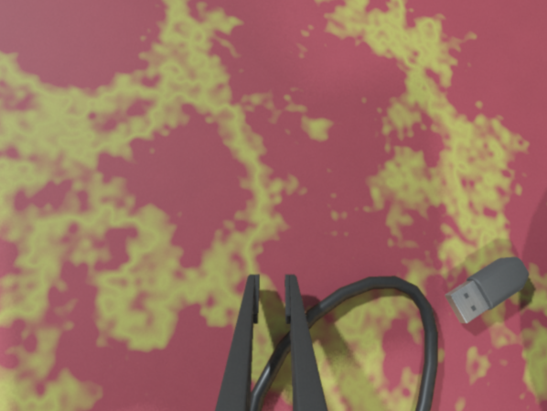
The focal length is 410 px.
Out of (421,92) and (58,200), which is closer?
(58,200)

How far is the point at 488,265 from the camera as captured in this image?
0.534ft

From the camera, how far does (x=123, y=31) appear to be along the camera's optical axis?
16.4cm

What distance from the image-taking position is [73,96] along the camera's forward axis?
0.154 metres

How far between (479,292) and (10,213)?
173 millimetres

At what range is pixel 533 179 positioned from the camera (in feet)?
0.597

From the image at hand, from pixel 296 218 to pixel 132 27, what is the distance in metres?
0.101

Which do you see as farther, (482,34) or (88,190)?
(482,34)

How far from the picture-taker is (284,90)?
17.0 cm

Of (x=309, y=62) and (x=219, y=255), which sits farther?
(x=309, y=62)

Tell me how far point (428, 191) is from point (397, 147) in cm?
2.3

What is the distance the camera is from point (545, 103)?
193 millimetres

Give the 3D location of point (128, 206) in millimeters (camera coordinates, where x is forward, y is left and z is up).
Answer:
(148, 52, 0)

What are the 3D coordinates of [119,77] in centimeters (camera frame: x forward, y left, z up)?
(15.9, 6.0, 5.0)

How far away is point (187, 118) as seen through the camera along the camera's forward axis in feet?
0.524

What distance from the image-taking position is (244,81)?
16.8 cm

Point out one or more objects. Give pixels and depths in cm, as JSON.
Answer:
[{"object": "USB stick", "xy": [488, 287], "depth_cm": 15.6}]

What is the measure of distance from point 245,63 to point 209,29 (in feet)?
0.069
